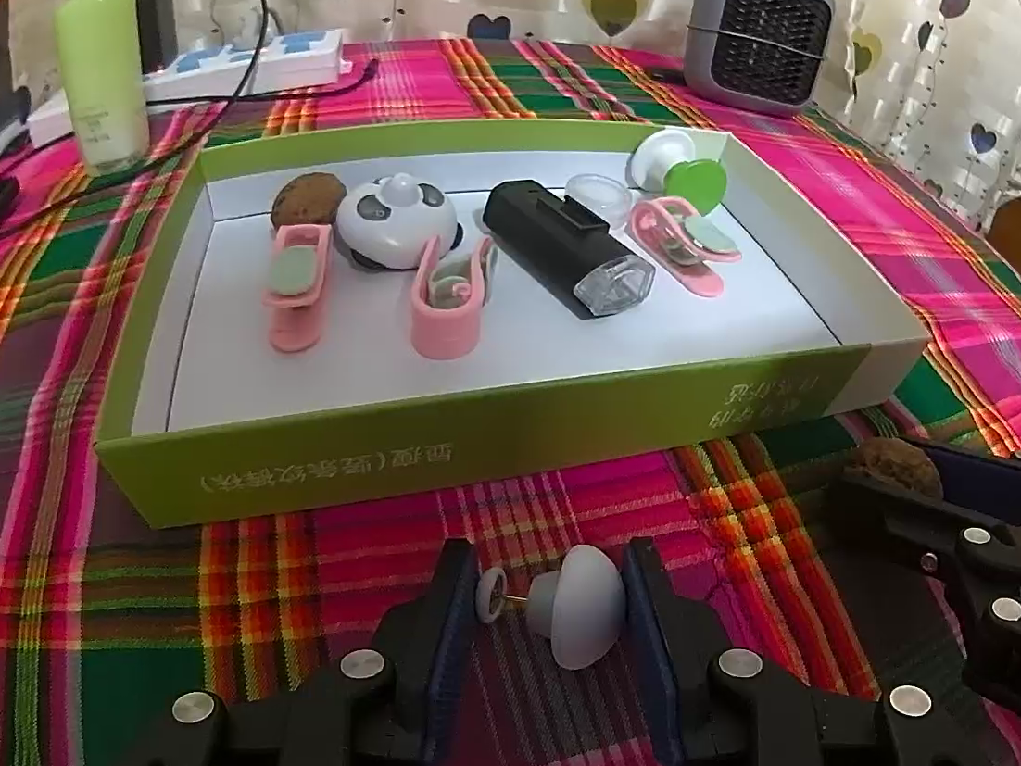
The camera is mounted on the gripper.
[request] I want the one farther from the camera, the white suction knob @ (576, 605) or the small grey heater @ (762, 16).
[reply] small grey heater
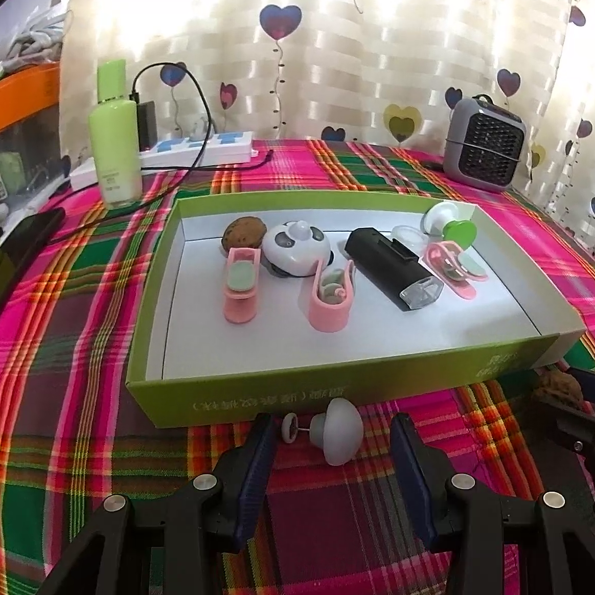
[request] I want the one farther from the camera, the box @ (198, 368) or the white suction knob @ (337, 430).
[reply] box
